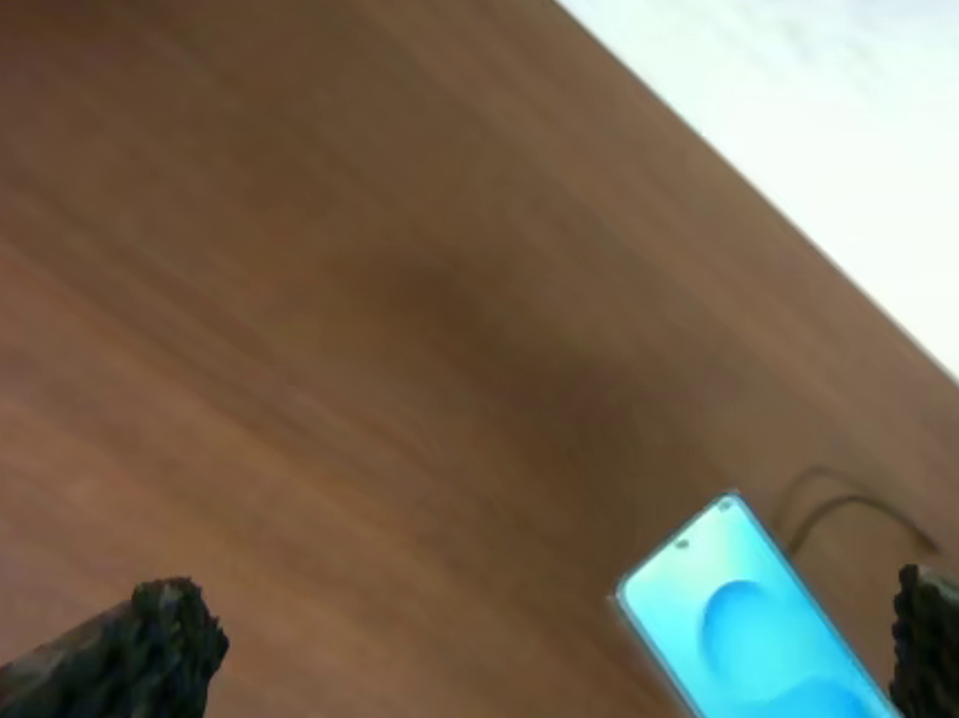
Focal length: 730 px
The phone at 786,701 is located 197 millimetres from the end effector's fingertips.
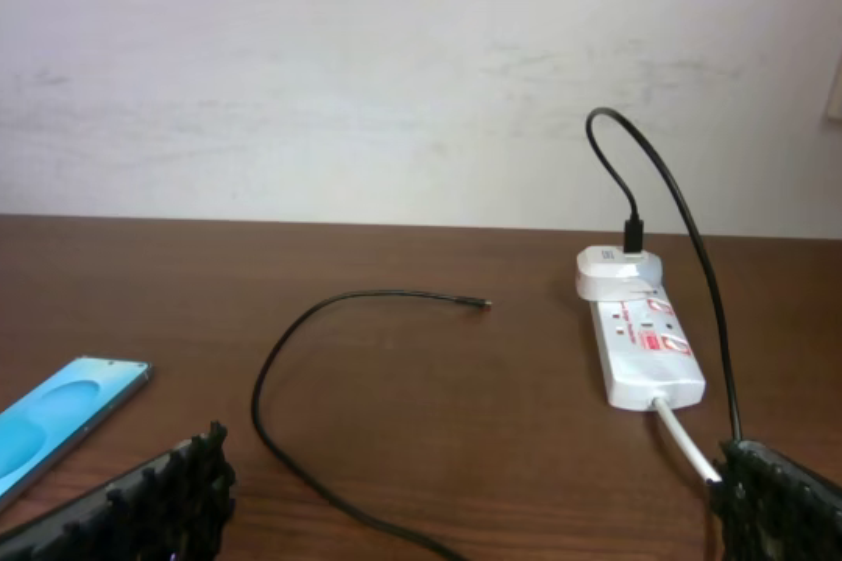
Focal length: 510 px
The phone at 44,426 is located 365 millimetres from the end effector's fingertips.
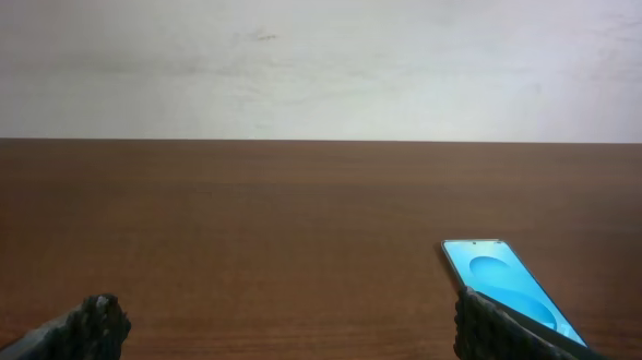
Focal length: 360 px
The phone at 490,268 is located 313 millimetres from the end effector's fingertips.
